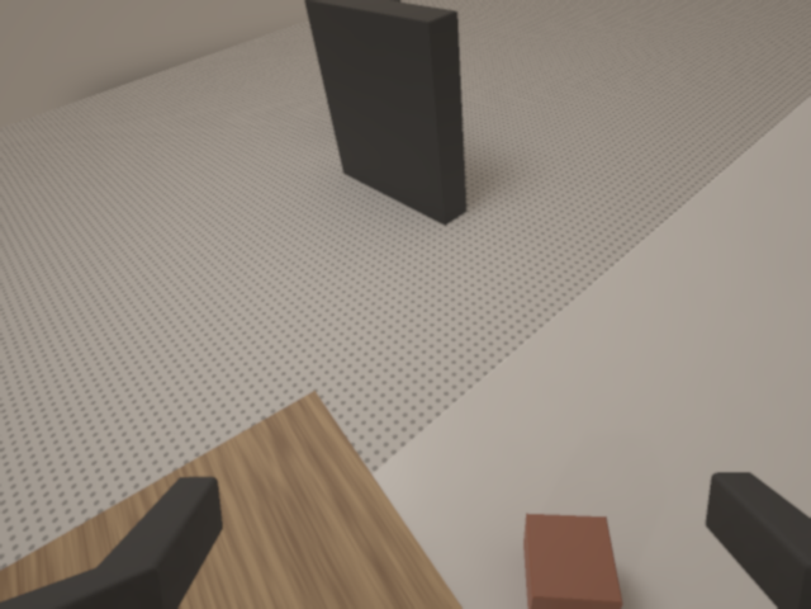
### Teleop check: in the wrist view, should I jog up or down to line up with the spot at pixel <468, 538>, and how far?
Down by 9.8 cm

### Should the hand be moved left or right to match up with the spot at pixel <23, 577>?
Left

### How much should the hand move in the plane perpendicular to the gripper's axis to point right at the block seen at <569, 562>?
Right by 5.2 cm, then down by 7.8 cm

